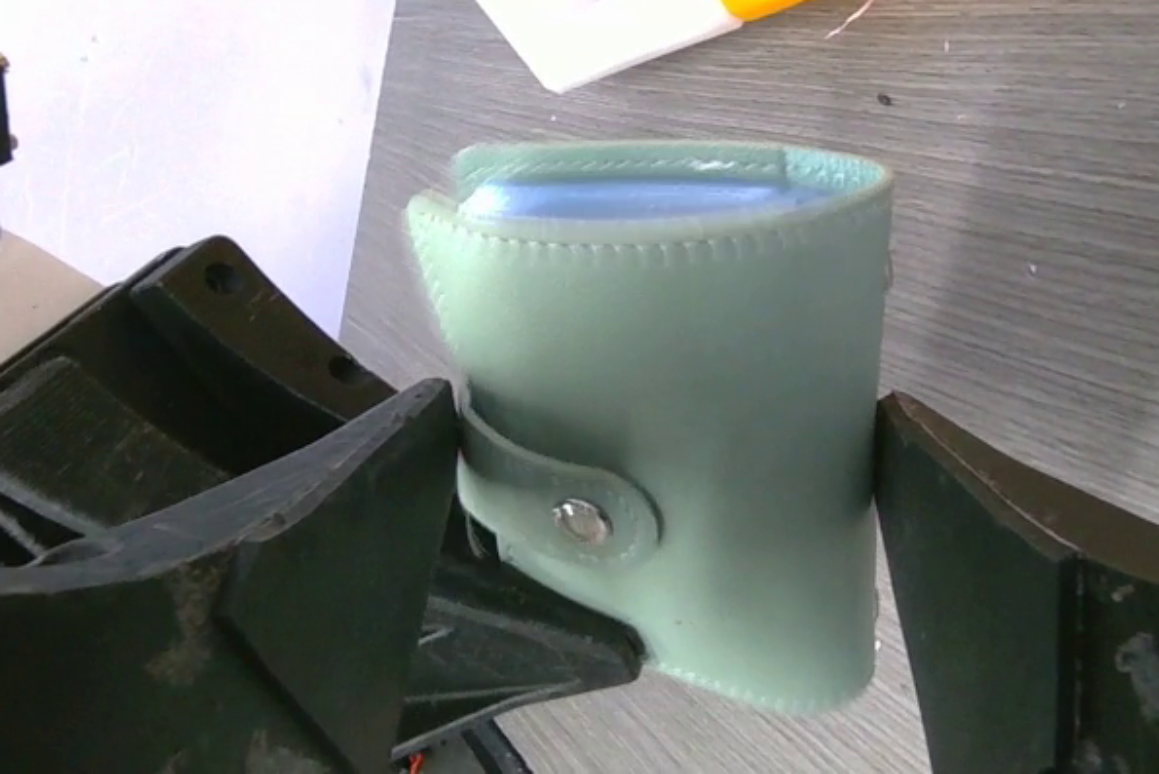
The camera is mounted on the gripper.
Q1. In camera terms, the target is the card holder located at x=688, y=346: what left/right, up/down and forward/back move should the small metal snap button located at x=583, y=519 make to get there?
[A] 17 millimeters to the right, 29 millimeters up, 19 millimeters back [B] 17 millimeters to the right, 29 millimeters down, 19 millimeters back
A1. A

Q2. Is the card holder located at x=688, y=346 narrow enough to fit between fingers that open to 30 millimeters?
[A] No [B] Yes
A2. A

